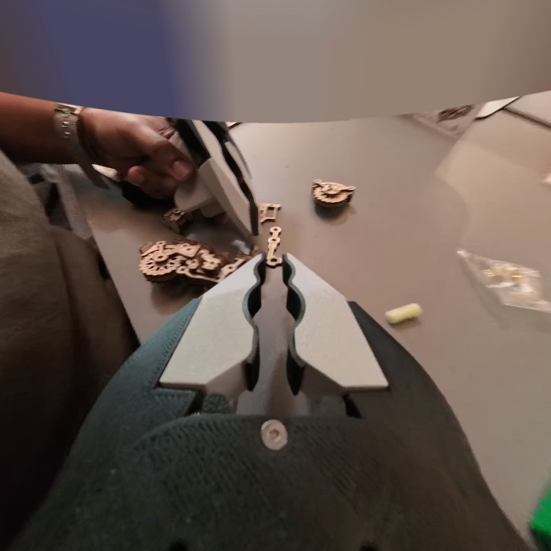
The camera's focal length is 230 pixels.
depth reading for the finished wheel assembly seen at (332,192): 23.7 centimetres.
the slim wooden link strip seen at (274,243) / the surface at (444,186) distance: 22.5 centimetres.
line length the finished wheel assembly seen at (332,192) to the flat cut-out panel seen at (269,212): 6.8 centimetres.
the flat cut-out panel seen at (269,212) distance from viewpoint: 25.1 centimetres.
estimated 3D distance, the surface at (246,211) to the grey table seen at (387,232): 14.5 centimetres.
